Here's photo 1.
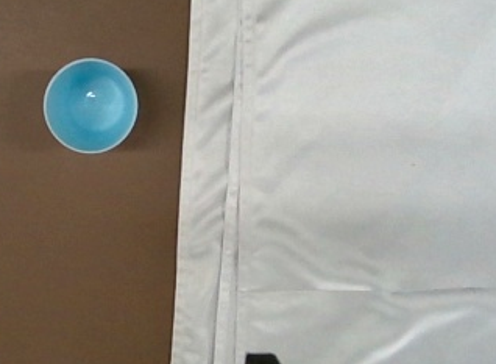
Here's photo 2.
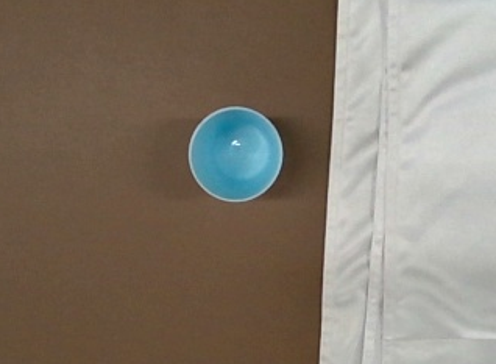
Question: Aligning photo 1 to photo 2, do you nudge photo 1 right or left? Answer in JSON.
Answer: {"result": "right"}

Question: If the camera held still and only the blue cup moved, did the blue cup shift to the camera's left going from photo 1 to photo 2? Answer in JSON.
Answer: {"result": "no"}

